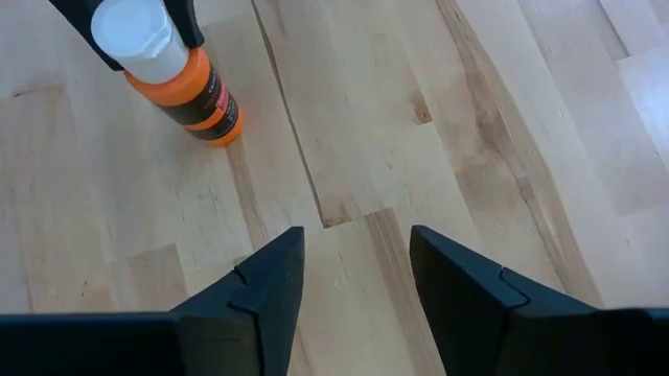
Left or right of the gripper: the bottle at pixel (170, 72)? left
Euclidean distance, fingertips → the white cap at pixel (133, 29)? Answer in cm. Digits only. 11.0
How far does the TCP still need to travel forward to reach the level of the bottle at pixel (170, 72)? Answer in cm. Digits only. 4.9
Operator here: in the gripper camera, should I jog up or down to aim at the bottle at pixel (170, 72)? up
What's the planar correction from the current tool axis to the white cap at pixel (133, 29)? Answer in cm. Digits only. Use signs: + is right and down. [-8.1, -6.6]
